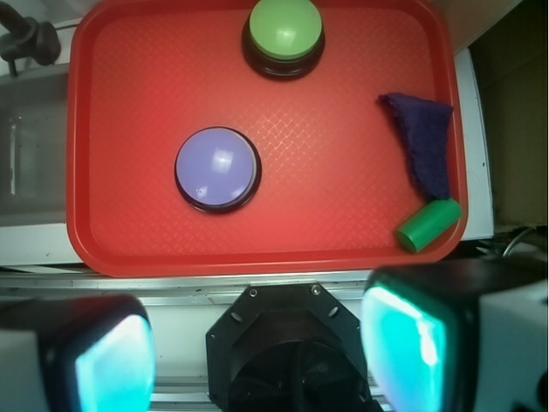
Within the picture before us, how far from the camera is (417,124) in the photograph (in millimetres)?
273

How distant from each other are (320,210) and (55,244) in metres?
0.278

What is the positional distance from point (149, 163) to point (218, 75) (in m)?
0.117

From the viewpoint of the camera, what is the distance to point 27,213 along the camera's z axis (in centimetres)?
28.6

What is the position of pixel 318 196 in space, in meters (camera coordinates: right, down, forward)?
(0.059, -0.013, 0.287)

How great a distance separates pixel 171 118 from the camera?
0.290 metres

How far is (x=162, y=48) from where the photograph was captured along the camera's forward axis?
0.294 metres

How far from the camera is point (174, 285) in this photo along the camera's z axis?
281mm

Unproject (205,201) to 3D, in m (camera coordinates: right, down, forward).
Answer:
(-0.050, -0.008, 0.255)

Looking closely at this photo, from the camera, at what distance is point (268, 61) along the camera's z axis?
0.890ft

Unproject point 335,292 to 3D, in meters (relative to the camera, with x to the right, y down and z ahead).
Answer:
(0.074, 0.081, 0.277)

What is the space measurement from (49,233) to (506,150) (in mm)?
495

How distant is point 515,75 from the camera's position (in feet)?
0.862

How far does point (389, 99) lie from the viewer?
0.277 meters

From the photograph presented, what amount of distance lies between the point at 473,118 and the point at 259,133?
9.32 inches

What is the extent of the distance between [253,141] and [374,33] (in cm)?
18.0

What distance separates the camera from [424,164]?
0.278 m

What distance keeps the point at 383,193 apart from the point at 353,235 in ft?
0.173
